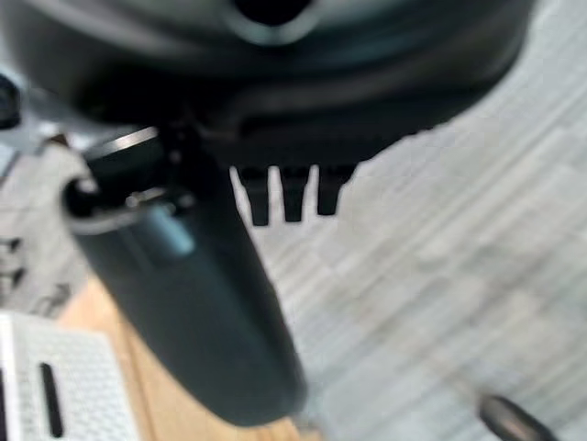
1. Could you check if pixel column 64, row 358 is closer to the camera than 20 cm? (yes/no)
No
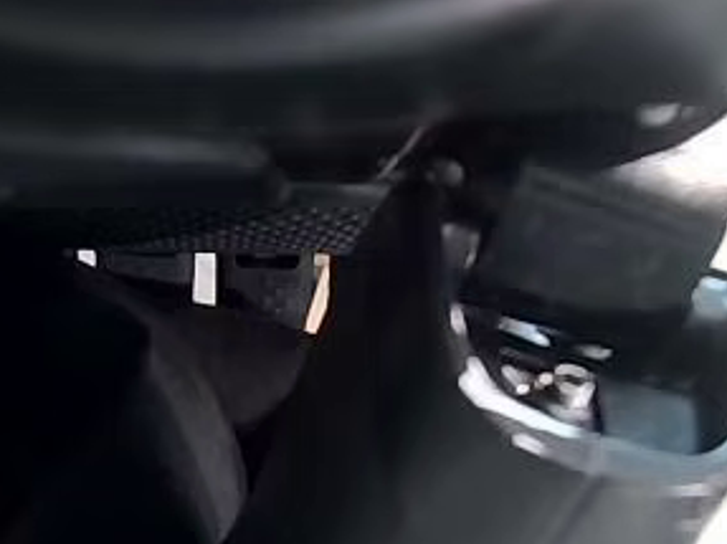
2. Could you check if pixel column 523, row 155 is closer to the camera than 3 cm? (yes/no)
No
